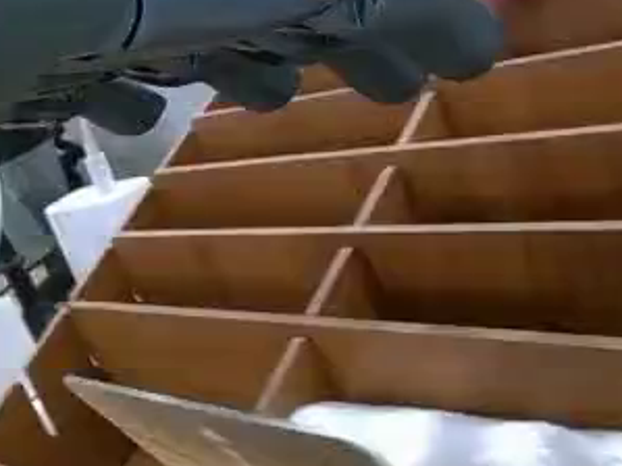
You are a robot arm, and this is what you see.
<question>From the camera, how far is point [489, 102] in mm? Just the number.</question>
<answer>234</answer>
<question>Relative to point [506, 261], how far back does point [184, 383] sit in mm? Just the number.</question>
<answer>59</answer>
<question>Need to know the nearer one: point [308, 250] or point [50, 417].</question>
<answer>point [308, 250]</answer>
